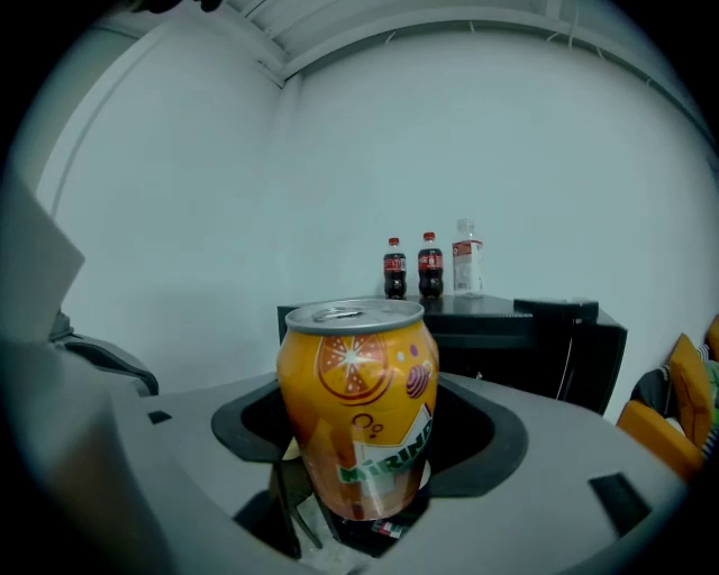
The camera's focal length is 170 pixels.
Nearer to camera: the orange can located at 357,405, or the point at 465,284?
The orange can located at 357,405.
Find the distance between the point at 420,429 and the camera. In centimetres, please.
About 7.0 centimetres.
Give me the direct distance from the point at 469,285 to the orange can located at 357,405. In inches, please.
About 14.0 inches.
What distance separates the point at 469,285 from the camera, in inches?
About 12.9 inches.
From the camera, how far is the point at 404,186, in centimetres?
About 54.6 centimetres.
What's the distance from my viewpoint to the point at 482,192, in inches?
About 17.5 inches.
